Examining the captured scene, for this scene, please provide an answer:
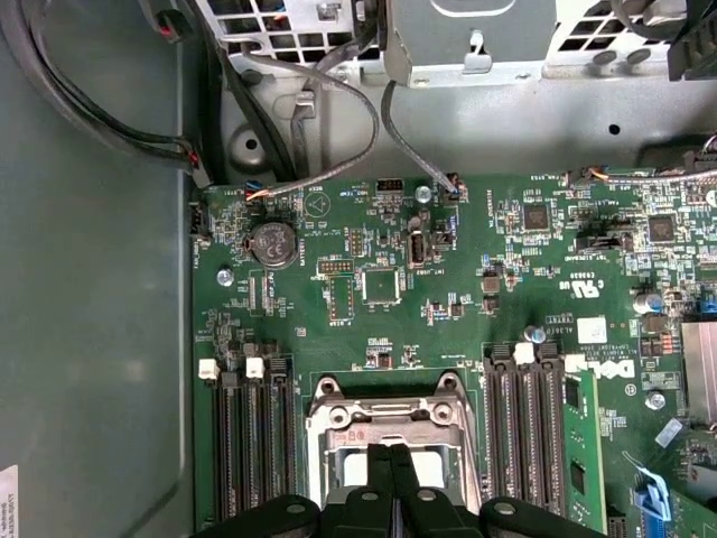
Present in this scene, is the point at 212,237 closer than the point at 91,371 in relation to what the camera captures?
No

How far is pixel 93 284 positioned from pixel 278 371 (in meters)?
0.079

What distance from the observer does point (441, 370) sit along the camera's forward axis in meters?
0.203

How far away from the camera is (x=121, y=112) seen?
155 mm

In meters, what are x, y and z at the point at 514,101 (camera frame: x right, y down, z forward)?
(0.080, -0.089, 0.226)

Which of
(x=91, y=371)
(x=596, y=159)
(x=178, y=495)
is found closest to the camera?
(x=91, y=371)

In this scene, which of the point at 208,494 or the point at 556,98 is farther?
the point at 556,98

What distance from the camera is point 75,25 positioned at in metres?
0.130

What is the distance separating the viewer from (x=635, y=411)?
0.200 metres

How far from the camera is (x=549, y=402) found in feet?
0.645

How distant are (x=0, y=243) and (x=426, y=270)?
155mm

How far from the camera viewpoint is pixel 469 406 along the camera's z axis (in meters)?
0.200

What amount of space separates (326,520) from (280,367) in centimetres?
9.4

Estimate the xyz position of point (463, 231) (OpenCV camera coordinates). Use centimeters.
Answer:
(4.9, -2.0, 20.8)

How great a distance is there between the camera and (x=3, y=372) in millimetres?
103

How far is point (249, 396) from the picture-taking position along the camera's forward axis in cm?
20.1

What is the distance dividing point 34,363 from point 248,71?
17.2 cm
